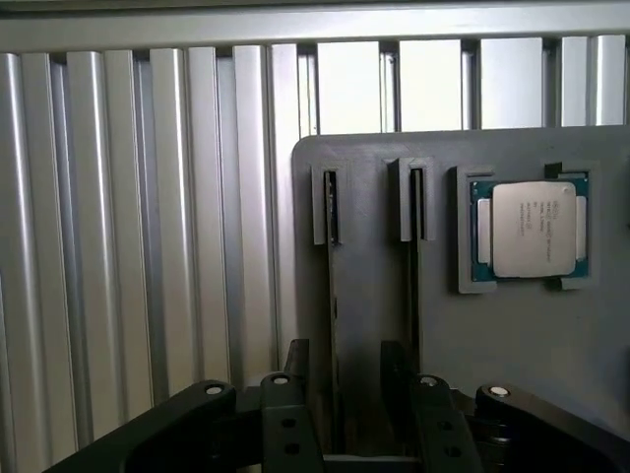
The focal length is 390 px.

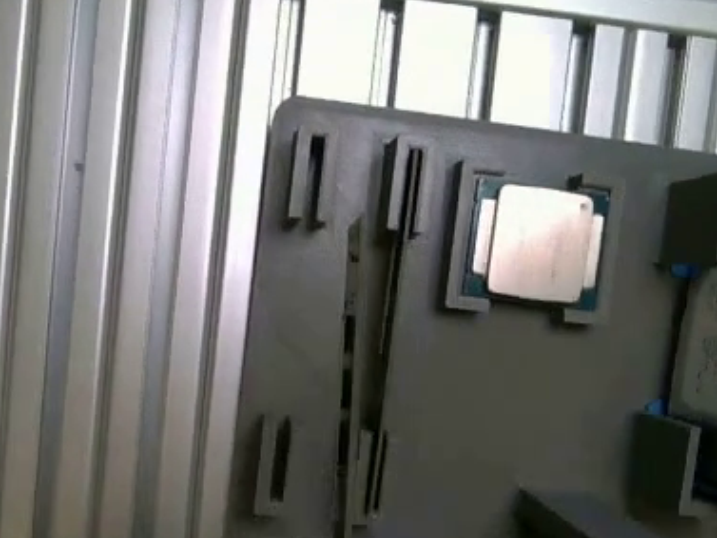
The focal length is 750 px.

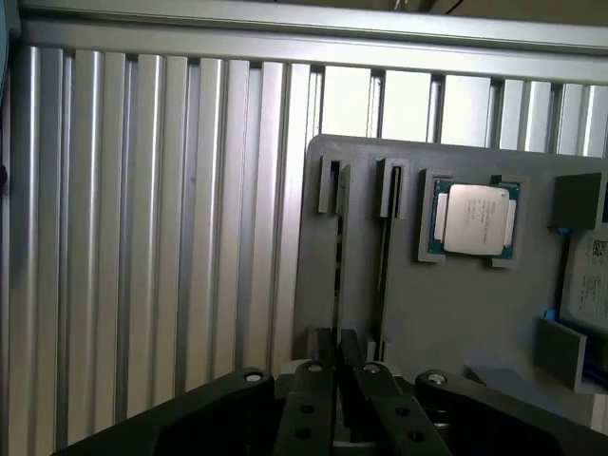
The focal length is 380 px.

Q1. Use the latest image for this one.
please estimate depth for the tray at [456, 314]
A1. About 0.240 meters.

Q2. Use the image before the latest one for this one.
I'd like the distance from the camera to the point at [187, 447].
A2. About 0.289 meters.

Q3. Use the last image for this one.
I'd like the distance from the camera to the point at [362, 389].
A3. About 0.096 meters.

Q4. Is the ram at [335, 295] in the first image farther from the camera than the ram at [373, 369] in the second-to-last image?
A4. No.

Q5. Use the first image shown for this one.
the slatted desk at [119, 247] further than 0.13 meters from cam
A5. Yes.

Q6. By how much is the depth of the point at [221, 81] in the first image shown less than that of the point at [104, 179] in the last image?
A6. 0.051 meters.

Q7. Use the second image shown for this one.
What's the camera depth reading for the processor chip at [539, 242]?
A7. About 0.291 meters.

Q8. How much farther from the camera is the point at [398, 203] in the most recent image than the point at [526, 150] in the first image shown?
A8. 0.034 meters.

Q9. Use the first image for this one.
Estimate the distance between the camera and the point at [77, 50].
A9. About 0.188 meters.

